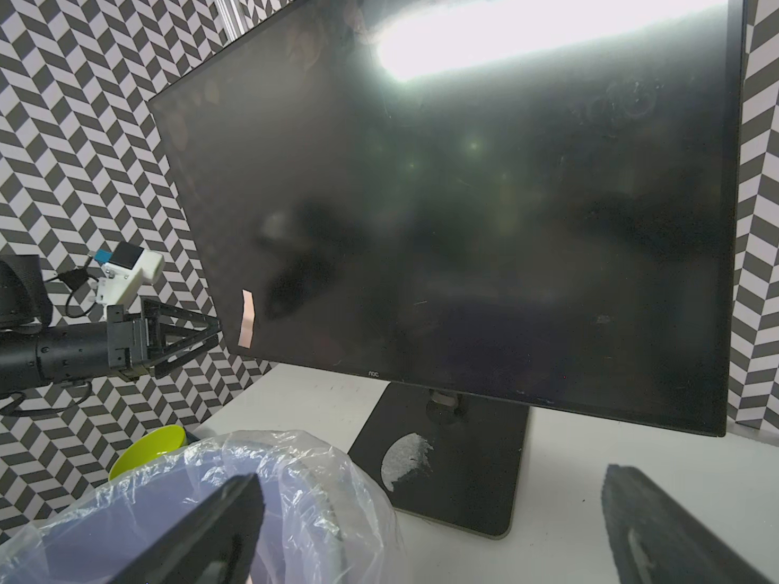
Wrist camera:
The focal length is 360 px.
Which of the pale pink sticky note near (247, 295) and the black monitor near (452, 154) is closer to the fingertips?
black monitor
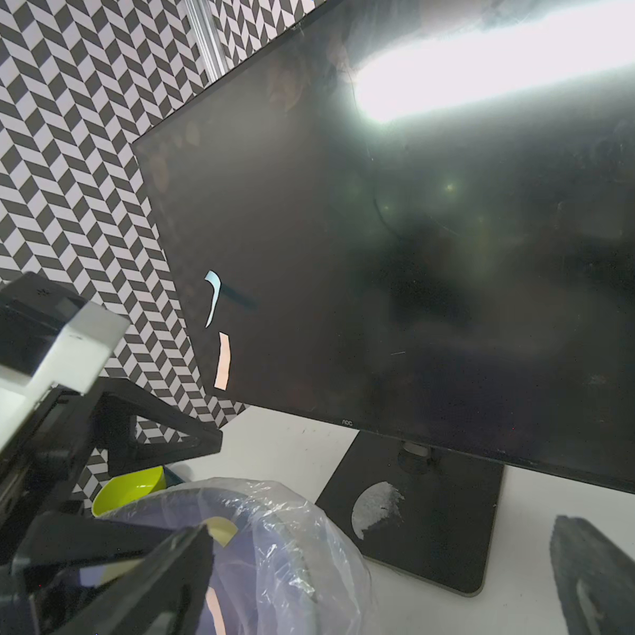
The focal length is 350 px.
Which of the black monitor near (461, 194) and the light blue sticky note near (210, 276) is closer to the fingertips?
black monitor
